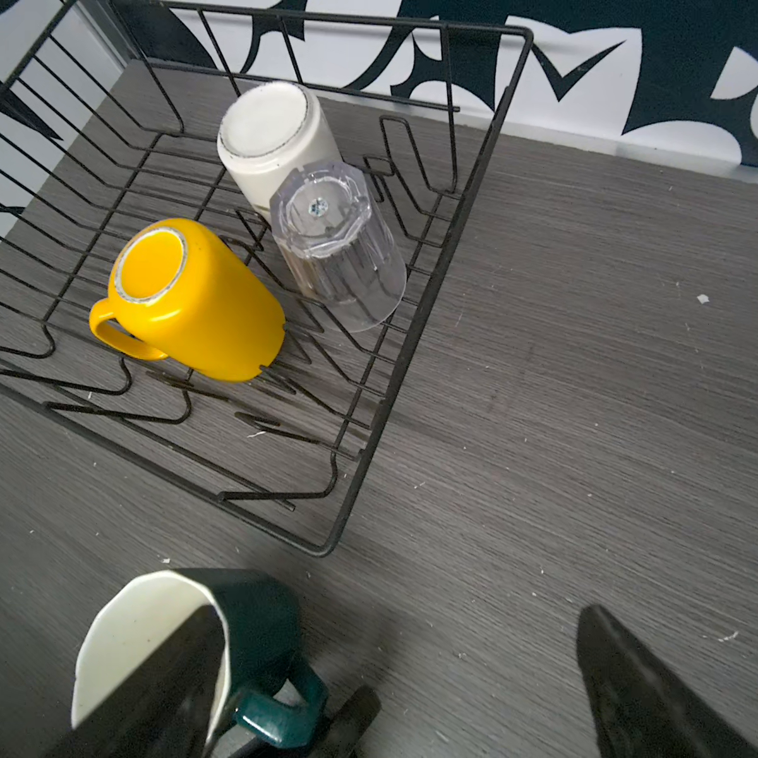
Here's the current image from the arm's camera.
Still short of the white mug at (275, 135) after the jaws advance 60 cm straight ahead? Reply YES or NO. NO
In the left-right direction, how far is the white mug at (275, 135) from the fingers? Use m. 0.094 m left
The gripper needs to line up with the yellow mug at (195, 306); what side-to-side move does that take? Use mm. 129 mm left
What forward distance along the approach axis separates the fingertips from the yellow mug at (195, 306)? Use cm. 18.4 cm
